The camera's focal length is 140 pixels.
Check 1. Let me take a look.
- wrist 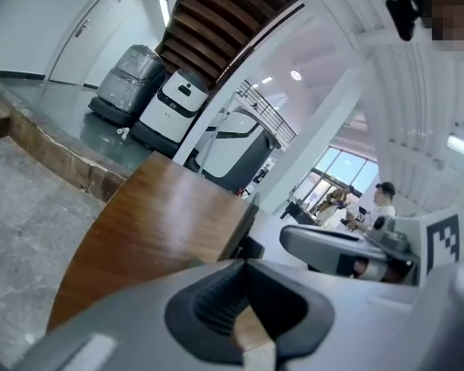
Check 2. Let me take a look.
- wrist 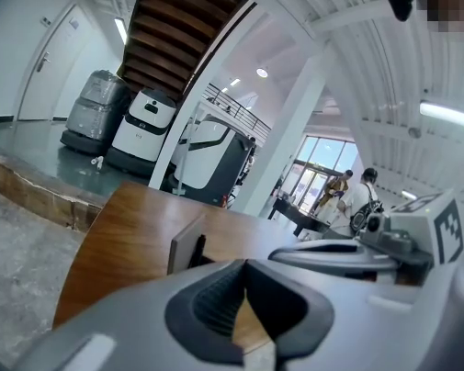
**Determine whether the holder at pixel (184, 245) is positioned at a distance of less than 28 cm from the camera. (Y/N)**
Y

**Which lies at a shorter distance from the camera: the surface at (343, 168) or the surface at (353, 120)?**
the surface at (353, 120)

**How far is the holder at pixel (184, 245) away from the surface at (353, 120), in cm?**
296.8 cm

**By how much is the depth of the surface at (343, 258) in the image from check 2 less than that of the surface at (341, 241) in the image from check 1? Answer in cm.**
2.5 cm

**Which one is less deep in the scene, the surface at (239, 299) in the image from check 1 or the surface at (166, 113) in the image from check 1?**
the surface at (239, 299) in the image from check 1

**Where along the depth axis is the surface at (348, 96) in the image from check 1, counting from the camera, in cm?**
99.6 cm

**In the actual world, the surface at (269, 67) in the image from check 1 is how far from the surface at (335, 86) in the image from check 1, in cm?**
411.9 cm

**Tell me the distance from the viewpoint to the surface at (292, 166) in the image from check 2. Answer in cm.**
666.0 cm

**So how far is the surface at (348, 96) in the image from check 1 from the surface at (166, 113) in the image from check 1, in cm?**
194.1 cm

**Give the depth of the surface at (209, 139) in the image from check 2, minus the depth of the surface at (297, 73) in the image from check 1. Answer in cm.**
-242.2 cm

